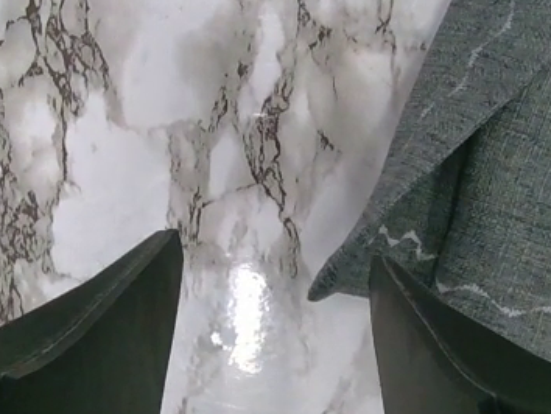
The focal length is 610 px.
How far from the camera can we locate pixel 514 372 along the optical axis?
7.8cm

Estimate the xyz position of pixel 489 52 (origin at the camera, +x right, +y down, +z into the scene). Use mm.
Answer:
(63, -46, 177)

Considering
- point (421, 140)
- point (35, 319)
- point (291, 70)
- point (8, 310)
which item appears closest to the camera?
point (35, 319)

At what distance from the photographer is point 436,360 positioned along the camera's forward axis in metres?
0.084

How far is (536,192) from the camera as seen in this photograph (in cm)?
18.4

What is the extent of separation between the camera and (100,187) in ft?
0.690

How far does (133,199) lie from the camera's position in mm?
211

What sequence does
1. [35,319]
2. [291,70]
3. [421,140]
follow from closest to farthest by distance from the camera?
1. [35,319]
2. [421,140]
3. [291,70]

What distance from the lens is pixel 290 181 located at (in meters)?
0.207

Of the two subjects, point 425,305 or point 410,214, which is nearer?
point 425,305

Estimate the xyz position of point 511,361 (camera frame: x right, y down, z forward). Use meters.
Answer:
(0.033, 0.021, 0.083)

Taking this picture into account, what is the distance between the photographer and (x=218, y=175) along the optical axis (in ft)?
0.681

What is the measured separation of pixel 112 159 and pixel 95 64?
0.105 ft

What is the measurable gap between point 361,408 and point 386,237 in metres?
0.067

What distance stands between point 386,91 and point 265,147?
0.044 m

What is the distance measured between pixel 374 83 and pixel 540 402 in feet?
0.487

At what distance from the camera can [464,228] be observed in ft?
0.616

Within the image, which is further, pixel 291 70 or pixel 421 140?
pixel 291 70

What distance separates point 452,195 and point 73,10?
0.454 ft

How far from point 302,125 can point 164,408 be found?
11.5 centimetres

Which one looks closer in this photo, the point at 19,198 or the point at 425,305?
the point at 425,305

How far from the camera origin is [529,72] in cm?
17.3

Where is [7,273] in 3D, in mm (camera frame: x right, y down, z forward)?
(-95, 23, 218)
